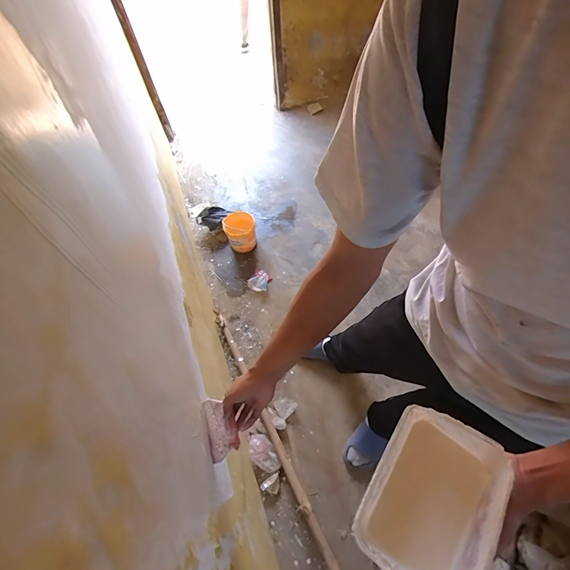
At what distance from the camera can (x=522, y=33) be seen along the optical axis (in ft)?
0.57

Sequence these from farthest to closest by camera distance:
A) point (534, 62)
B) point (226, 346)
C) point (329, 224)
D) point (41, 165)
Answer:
point (329, 224)
point (226, 346)
point (41, 165)
point (534, 62)

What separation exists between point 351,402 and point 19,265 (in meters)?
1.16

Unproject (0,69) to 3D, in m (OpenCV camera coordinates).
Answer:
(-0.393, -0.297, 0.447)

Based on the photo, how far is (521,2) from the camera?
0.553 feet

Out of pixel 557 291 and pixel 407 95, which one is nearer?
pixel 407 95

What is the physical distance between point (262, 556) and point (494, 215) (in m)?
1.22

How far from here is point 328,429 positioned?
124.0 centimetres

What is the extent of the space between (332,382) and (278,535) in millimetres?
540

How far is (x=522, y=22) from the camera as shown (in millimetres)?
171

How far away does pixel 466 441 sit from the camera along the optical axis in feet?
1.22

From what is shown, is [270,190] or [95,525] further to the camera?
[270,190]

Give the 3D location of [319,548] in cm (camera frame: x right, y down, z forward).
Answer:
(11.3, 86.0, 105.6)

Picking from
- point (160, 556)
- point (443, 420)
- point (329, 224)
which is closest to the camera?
point (160, 556)

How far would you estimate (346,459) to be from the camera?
1.16 meters

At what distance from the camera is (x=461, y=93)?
21.3 centimetres

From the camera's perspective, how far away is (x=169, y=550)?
354mm

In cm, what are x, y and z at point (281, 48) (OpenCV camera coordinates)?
(-2.3, -137.0, 186.9)

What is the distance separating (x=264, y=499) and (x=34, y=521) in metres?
1.10

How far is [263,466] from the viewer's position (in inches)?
45.87

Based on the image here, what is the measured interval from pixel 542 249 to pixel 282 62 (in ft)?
6.99

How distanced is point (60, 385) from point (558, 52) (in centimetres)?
38.6

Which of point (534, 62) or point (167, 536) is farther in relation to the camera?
point (167, 536)
